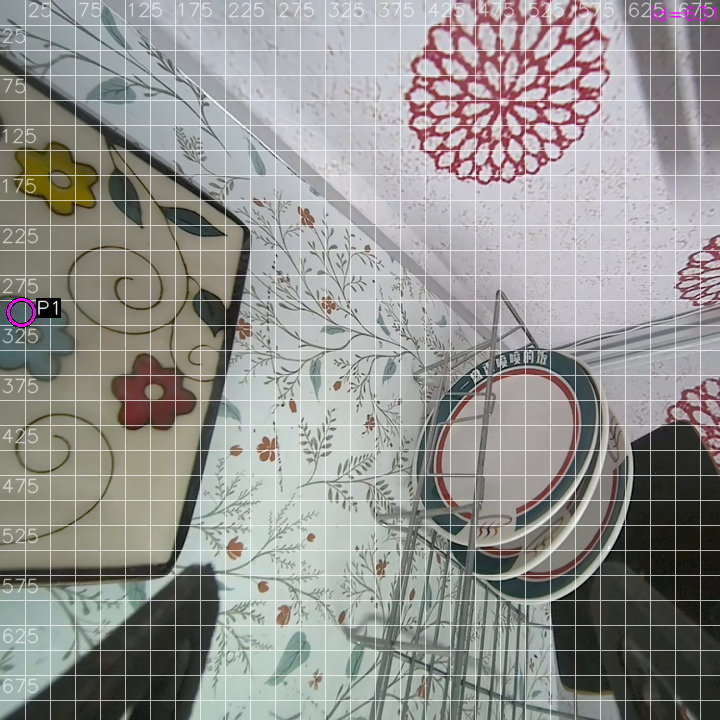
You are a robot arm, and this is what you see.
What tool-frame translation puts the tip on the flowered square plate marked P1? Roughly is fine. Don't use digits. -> one hundred seventy-five millimetres left / twenty-one millimetres up / one hundred sixteen millimetres forward
